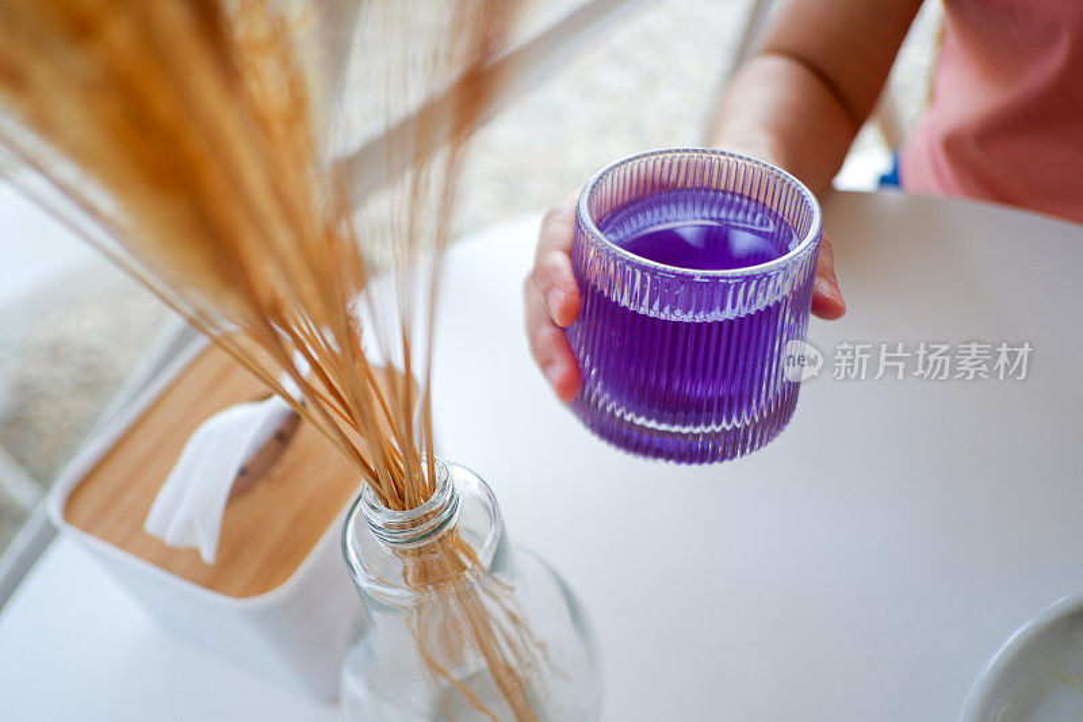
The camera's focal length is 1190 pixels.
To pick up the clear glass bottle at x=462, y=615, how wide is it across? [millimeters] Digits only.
105

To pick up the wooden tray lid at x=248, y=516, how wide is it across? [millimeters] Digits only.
103

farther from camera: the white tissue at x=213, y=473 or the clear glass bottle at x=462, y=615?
white tissue

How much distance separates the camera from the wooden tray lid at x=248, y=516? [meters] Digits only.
0.481

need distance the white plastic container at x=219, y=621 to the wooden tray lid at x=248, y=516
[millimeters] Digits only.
43

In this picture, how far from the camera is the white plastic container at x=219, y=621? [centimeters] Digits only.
46.2

